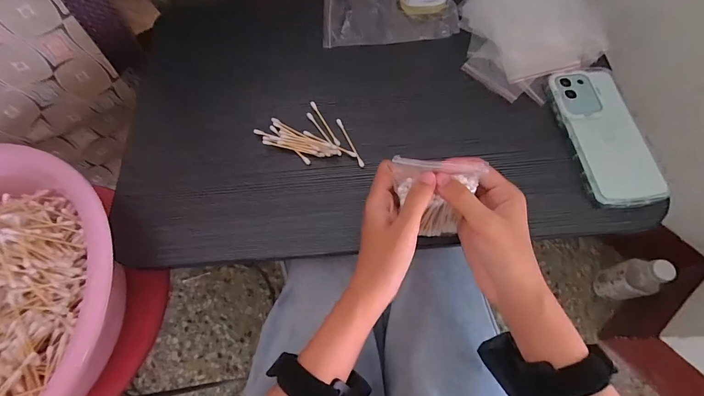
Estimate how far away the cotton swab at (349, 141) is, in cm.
40.2
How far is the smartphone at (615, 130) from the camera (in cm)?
38.2
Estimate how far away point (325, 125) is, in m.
0.411
